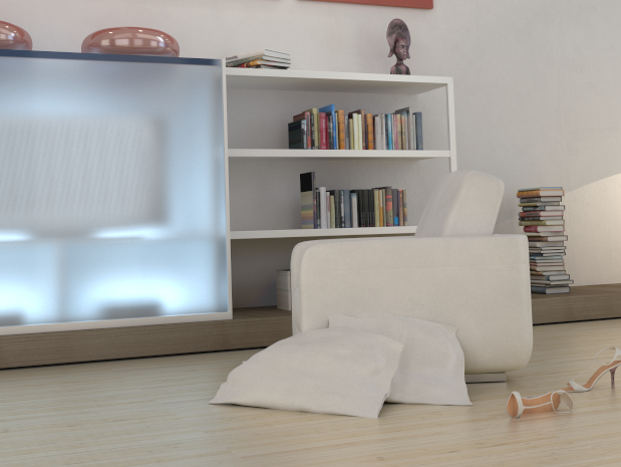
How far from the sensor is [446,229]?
3.59m

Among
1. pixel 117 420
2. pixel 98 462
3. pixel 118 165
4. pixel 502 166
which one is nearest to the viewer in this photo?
pixel 98 462

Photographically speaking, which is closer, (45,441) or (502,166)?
(45,441)

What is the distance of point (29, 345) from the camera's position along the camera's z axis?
14.1ft

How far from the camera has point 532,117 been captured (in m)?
6.38

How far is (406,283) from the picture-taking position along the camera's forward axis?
343 centimetres

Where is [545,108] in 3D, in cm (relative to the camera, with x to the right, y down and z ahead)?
(169, -90, 643)

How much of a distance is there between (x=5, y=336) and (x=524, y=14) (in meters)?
4.21

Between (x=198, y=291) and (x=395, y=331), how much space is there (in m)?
1.61

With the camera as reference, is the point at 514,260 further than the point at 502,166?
No

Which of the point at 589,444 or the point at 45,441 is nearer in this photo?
the point at 589,444

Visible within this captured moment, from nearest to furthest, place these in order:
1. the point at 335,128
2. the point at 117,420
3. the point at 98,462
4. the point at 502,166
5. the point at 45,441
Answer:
1. the point at 98,462
2. the point at 45,441
3. the point at 117,420
4. the point at 335,128
5. the point at 502,166

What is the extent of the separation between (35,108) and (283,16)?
1901 mm

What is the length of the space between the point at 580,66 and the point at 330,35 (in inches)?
79.9

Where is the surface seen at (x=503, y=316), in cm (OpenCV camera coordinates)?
(74, 32, 346)

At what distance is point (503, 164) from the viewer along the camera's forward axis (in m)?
6.28

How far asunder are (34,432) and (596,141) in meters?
4.96

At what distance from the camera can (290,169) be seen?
563 cm

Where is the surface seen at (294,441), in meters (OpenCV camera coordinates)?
(-0.05, 0.61, 2.67)

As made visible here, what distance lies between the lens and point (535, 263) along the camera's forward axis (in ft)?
19.4

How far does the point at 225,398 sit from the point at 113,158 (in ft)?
5.64

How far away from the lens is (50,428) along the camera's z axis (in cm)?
294

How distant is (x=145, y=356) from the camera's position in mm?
4535
